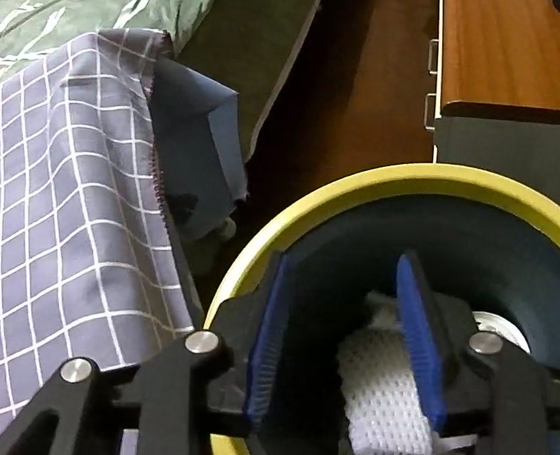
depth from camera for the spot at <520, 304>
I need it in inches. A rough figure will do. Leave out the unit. 11
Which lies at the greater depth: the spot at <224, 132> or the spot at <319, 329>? spot at <224, 132>
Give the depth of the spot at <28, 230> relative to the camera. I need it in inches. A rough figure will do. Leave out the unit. 9
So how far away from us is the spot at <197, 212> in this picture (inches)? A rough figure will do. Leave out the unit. 22
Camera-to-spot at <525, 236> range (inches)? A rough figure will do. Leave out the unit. 9
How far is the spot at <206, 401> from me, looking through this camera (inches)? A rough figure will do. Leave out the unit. 3
